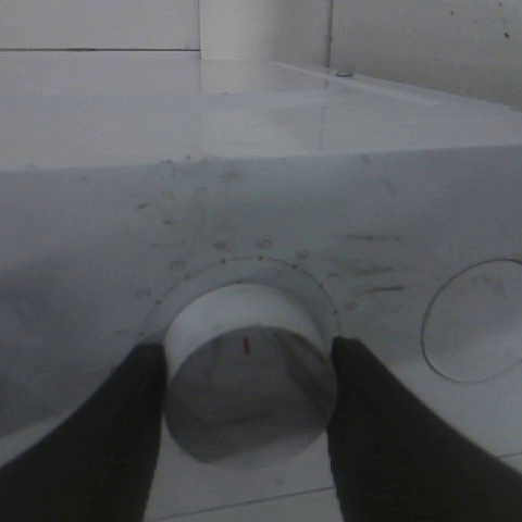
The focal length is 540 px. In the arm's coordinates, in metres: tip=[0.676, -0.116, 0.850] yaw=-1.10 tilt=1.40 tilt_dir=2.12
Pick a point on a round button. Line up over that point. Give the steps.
Round button: pixel (487, 320)
Going straight down, the gripper lands at: (243, 381)
Gap right in the image ≈ -0.008 m (measured in the arm's xy plane; from this camera angle, the point appears right of the landing spot)
Gap up in the image ≈ 0.003 m
Image right, in the arm's axes = (cos(yaw), sin(yaw)) = (cos(-1.10), sin(-1.10)) = (0.454, -0.891)
Image up, in the arm's axes = (-sin(yaw), cos(yaw)) = (0.891, 0.454)
Move = gap right * image right + gap up * image up = -0.008 * (0.454, -0.891) + 0.003 * (0.891, 0.454) = (-0.001, 0.008) m
New position = tip + move = (0.676, -0.116) + (-0.001, 0.008) = (0.675, -0.108) m
Distance to move = sqrt((-0.001)^2 + 0.008^2) = 0.008 m
Lined up already (within 0.02 m)? 0.008 < 0.02, so yes
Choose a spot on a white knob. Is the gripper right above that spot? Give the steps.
White knob: pixel (248, 371)
Going straight down, the gripper lands at: (243, 381)
Gap right in the image ≈ 0.010 m
Gap up in the image ≈ 0.011 m
Image right, in the arm's axes = (cos(yaw), sin(yaw)) = (cos(-1.10), sin(-1.10)) = (0.454, -0.891)
Image up, in the arm's axes = (-sin(yaw), cos(yaw)) = (0.891, 0.454)
Move = gap right * image right + gap up * image up = 0.010 * (0.454, -0.891) + 0.011 * (0.891, 0.454) = (0.014, -0.004) m
New position = tip + move = (0.676, -0.116) + (0.014, -0.004) = (0.690, -0.120) m
Distance to move = sqrt(0.014^2 + (-0.004)^2) = 0.015 m
Lined up (within 0.02 m)? 0.015 < 0.02, so yes
